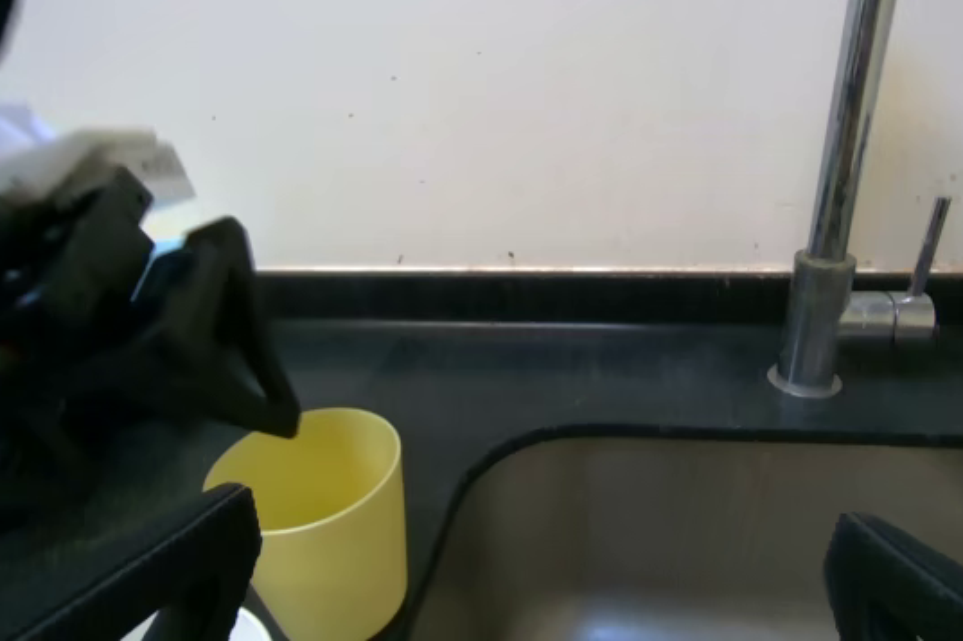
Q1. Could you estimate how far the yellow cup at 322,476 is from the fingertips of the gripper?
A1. The yellow cup at 322,476 is 0.198 m away.

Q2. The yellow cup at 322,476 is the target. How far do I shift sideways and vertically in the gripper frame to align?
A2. Shift 0.102 m left and 0.110 m down.

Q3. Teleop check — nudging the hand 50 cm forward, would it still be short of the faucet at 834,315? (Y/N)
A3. N

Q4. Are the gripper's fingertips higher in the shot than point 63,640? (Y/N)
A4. Y.

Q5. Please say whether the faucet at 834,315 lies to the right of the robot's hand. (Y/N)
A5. Y

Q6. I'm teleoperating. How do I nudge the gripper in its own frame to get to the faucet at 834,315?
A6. You'd move 0.184 m right, 0.099 m down and 0.271 m forward.

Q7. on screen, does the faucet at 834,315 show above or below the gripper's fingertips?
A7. The faucet at 834,315 appears above the gripper's fingertips in the picture.

